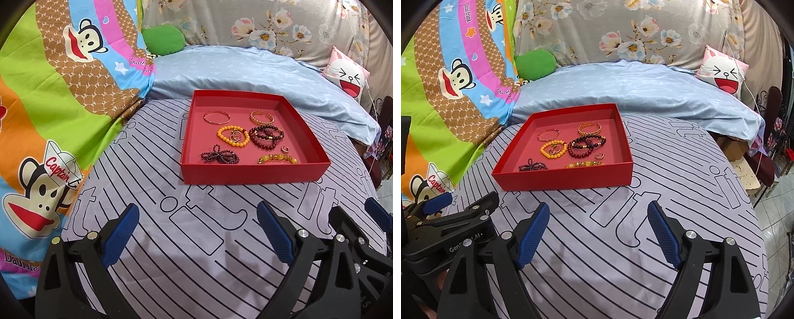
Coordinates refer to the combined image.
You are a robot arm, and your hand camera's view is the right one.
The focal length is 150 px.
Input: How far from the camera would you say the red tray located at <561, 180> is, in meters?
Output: Seen from the camera, the red tray located at <561, 180> lies at a depth of 0.229 m.
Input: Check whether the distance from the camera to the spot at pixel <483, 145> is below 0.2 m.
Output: no
